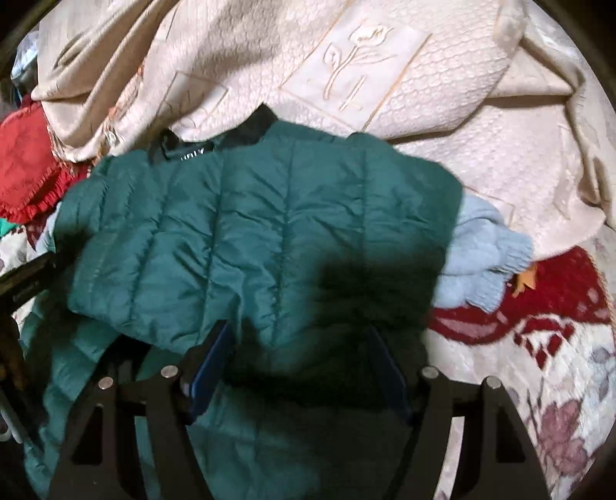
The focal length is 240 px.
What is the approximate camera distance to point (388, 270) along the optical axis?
131 millimetres

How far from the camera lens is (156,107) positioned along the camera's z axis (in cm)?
21.6

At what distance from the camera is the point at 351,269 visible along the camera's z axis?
133 mm

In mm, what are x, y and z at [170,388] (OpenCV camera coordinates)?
(-44, 43, 64)

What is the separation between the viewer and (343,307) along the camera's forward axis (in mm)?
128

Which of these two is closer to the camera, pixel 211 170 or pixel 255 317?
pixel 255 317

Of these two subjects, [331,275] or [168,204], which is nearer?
[331,275]

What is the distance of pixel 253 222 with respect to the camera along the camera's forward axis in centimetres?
14.7

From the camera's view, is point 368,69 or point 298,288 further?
point 368,69

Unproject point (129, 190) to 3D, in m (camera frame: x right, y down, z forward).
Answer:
(-0.172, -0.074, 0.187)

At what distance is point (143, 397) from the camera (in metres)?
0.060

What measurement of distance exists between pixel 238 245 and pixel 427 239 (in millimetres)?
120

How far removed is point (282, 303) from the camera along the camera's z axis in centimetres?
13.2

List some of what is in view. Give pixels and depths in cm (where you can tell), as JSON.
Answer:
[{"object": "cream embroidered bedspread", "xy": [385, 77], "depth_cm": 18.3}, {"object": "floral blanket", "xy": [558, 385]}, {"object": "collar", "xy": [246, 131], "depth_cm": 21.2}, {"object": "light blue knit garment", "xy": [485, 254], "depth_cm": 15.4}]

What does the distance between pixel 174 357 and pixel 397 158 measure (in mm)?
214

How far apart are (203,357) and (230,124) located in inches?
10.68

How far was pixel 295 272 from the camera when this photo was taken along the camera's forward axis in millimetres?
136

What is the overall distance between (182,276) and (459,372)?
22.5cm
